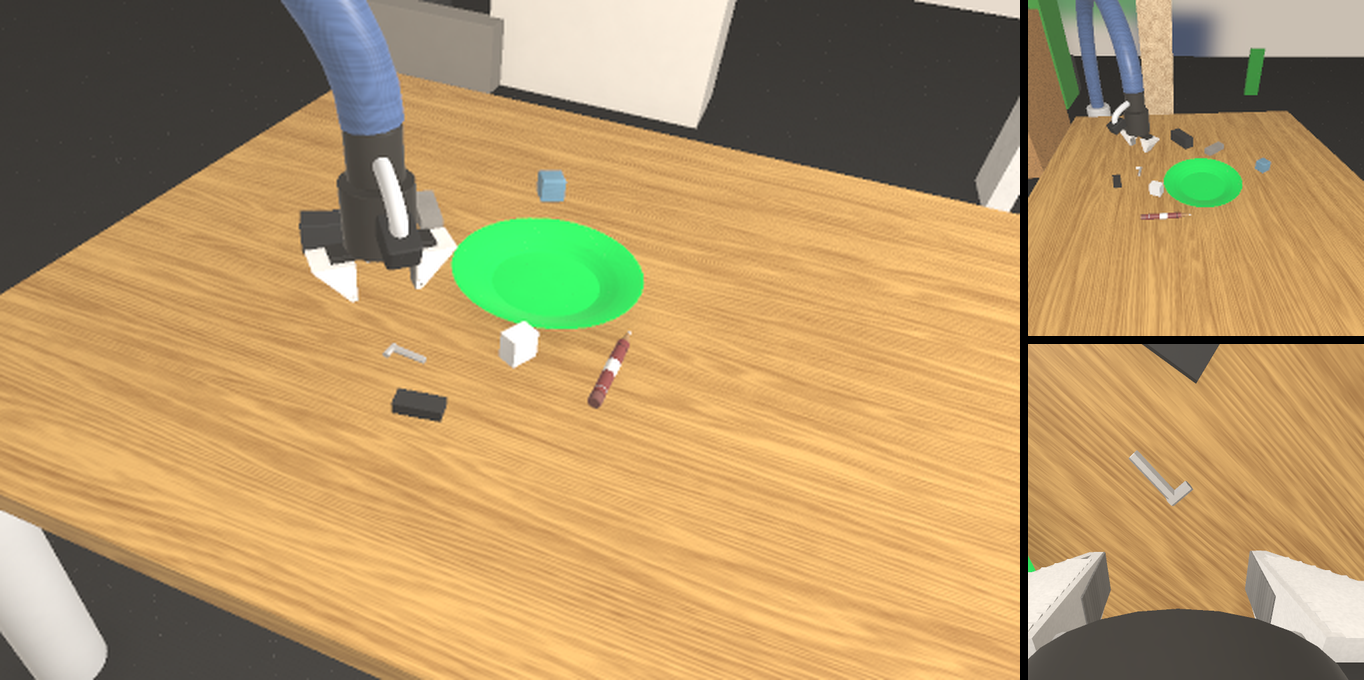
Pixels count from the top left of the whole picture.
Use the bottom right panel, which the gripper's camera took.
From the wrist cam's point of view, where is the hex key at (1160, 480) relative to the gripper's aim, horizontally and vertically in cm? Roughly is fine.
1 centimeter to the left, 2 centimeters up.
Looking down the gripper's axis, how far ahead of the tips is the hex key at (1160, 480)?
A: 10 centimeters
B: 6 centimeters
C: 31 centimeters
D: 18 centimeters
B
